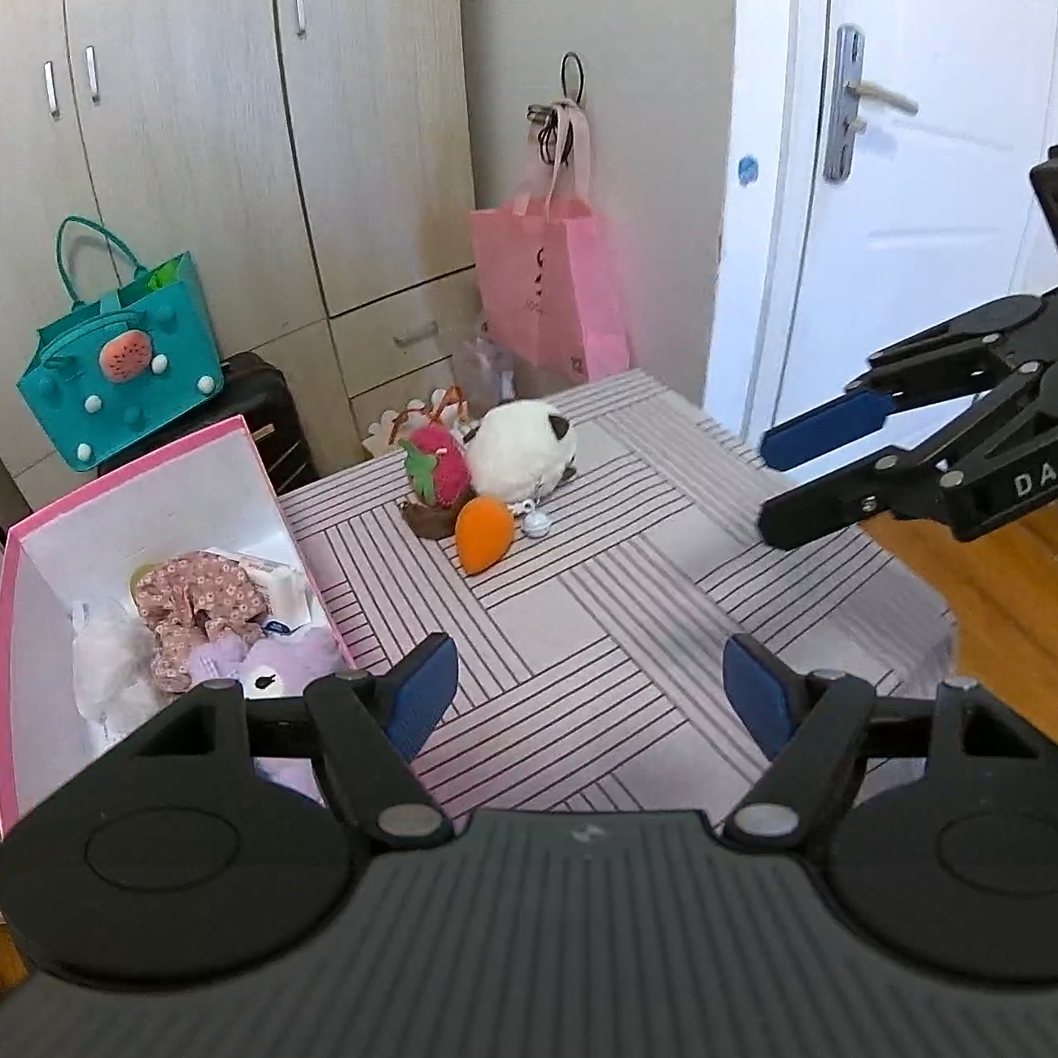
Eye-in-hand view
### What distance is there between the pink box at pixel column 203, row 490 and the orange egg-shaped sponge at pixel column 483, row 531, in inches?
About 8.2 inches apart.

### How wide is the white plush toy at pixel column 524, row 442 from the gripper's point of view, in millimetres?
About 82 millimetres.

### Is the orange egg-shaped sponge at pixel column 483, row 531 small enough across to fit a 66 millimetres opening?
Yes.

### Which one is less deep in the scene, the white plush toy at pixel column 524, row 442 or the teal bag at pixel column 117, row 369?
Looks like the white plush toy.

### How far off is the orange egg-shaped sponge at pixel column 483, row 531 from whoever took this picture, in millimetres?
Its depth is about 404 millimetres.

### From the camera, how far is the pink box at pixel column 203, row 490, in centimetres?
It's roughly 37.2 centimetres from the lens.

